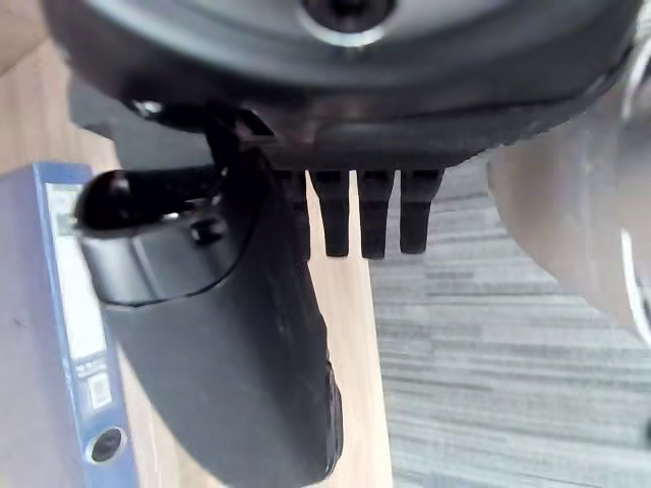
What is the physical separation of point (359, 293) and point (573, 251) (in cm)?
54.1

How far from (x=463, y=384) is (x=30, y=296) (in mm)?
676

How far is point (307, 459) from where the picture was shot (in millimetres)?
77

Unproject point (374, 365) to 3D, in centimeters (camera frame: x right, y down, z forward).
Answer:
(9.6, 25.2, 68.3)

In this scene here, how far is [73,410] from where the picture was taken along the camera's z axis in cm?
18.6

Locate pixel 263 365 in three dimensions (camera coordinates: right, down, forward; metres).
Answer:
(-0.013, 0.023, 0.061)

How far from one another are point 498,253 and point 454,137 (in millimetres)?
590

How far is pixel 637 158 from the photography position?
11.0cm

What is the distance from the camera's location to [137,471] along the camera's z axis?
0.214 m

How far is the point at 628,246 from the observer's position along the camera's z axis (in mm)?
122

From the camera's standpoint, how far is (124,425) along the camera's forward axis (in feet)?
0.690

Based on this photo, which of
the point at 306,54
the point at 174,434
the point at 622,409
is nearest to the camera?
the point at 306,54

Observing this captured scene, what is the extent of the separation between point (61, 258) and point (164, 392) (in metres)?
0.180

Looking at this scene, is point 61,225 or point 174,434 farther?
point 61,225

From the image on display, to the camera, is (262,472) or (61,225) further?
(61,225)

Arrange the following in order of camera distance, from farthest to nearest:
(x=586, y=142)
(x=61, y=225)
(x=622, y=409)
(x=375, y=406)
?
1. (x=375, y=406)
2. (x=622, y=409)
3. (x=61, y=225)
4. (x=586, y=142)

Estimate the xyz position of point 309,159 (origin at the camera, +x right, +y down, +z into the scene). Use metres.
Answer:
(-0.005, -0.023, 0.076)

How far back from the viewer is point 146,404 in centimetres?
22.2

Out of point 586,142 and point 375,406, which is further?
point 375,406

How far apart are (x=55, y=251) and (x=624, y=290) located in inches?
11.56

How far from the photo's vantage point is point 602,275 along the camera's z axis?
133 millimetres

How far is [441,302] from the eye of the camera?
0.634 meters

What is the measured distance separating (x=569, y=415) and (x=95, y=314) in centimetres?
71.5
